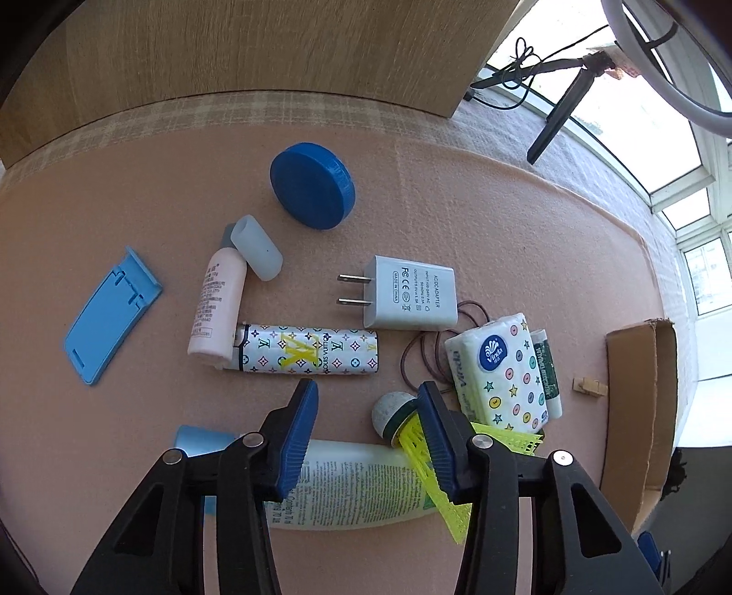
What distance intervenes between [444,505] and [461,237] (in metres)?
0.167

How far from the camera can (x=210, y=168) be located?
14.6 centimetres

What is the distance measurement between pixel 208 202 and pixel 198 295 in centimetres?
5.9

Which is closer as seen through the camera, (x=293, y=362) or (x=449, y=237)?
(x=293, y=362)

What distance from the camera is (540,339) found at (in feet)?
0.572

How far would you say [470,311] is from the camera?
17.6cm

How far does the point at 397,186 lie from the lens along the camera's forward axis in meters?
0.182

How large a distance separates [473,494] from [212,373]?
0.412ft

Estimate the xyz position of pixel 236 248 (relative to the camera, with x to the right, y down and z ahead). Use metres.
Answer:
(-0.063, -0.031, 0.123)

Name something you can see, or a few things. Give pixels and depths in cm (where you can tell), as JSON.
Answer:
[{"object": "pink felt bench", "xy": [526, 229], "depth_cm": 21.7}, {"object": "smooth white lotion bottle", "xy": [352, 481], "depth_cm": 10.6}, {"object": "yellow mesh shuttlecock", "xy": [412, 440]}]

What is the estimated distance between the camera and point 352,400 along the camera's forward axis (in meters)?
0.142

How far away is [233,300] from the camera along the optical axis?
0.113 metres

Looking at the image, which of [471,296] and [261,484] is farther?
[471,296]

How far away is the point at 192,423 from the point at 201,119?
21.3 centimetres

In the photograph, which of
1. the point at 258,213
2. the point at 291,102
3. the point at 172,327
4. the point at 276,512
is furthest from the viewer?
the point at 291,102

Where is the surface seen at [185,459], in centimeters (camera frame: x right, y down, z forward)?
(-5.3, 4.3, 6.1)

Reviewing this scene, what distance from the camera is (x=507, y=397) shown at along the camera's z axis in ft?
0.438

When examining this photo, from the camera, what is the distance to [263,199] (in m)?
0.152
